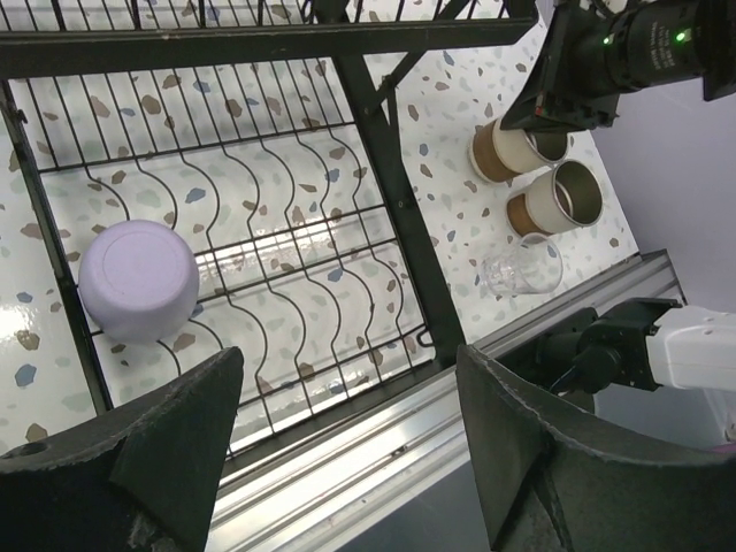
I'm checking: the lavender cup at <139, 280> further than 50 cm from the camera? no
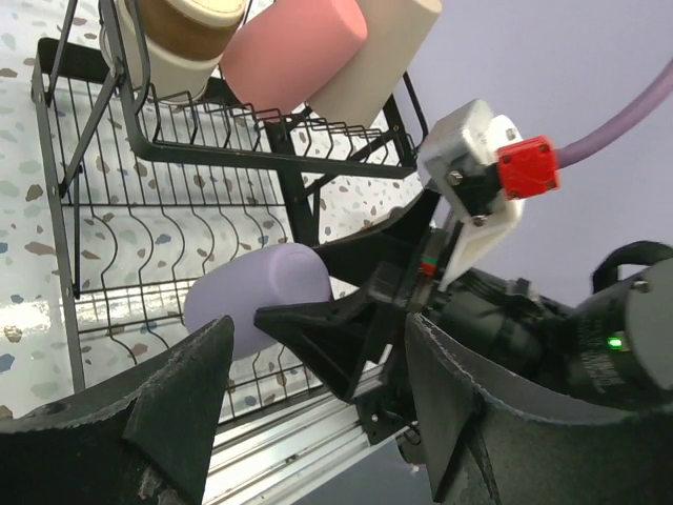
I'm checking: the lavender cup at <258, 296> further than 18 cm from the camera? yes
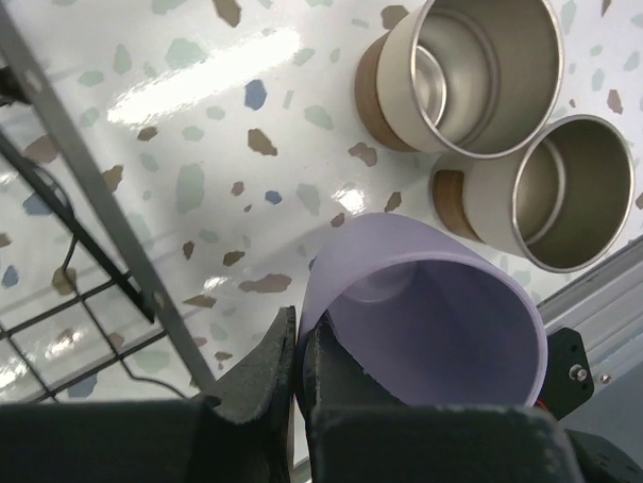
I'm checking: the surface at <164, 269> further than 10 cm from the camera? yes
